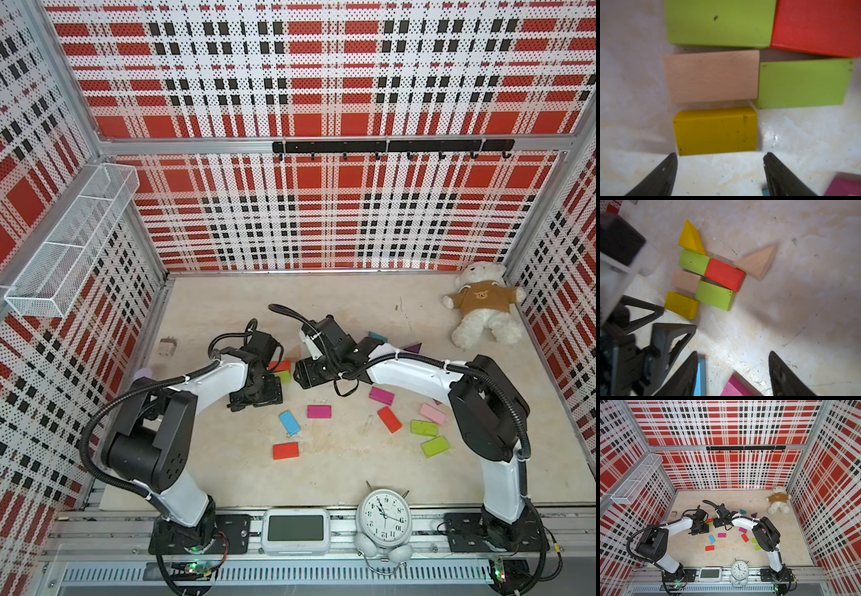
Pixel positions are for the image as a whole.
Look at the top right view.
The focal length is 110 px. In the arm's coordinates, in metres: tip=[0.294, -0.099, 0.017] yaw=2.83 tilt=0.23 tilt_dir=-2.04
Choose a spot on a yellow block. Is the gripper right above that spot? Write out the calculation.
Yellow block: at (715, 130)
Spot straight below the gripper: (720, 151)
Error right in the image ≈ -0.004 m
Error up in the image ≈ 0.029 m
Image right, in the arm's axes = (cos(yaw), sin(yaw)) = (cos(2.83), sin(2.83)) = (-0.952, 0.307)
Image up, in the arm's axes = (-sin(yaw), cos(yaw)) = (-0.307, -0.952)
Move = error right * image right + error up * image up = -0.004 * (-0.952, 0.307) + 0.029 * (-0.307, -0.952) = (-0.005, -0.029) m
New position = tip + move = (0.294, -0.099) + (-0.005, -0.029) = (0.289, -0.128) m
Length of the move = sqrt((-0.005)^2 + (-0.029)^2) = 0.029 m
Lined up (within 0.02 m)? 0.029 >= 0.02, so no
